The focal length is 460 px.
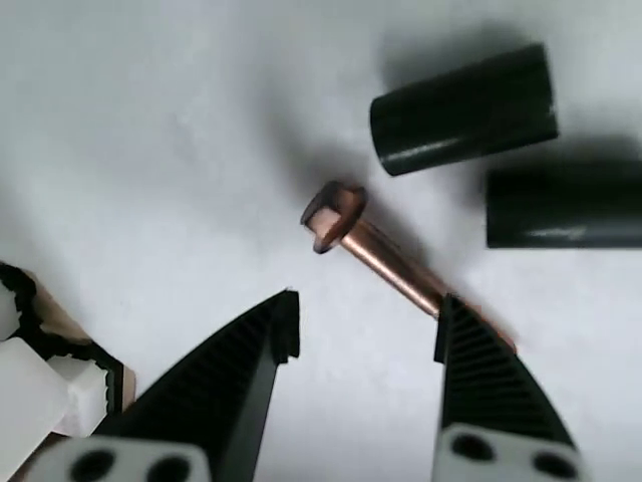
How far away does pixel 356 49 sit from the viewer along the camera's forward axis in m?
0.087

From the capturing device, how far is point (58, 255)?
0.588ft

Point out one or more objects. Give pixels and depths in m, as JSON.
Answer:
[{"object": "copper bolt", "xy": [377, 251], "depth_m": 0.108}]

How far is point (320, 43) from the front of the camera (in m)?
0.089

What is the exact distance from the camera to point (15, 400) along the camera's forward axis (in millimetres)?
160

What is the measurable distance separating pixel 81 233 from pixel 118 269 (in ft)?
0.059

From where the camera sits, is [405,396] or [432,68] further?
[405,396]

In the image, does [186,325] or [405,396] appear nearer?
[405,396]

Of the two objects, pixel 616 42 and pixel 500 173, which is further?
pixel 500 173

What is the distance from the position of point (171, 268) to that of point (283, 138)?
0.072 m

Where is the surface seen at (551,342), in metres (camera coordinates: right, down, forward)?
(0.055, 0.025, 0.106)

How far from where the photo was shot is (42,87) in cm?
12.9

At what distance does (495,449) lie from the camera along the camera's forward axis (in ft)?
0.239

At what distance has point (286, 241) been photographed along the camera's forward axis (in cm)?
12.3

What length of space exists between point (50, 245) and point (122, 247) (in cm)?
4.1

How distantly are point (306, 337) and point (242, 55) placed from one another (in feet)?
0.283

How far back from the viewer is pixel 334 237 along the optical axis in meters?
0.105

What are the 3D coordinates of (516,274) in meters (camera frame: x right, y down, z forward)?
(0.044, 0.008, 0.100)
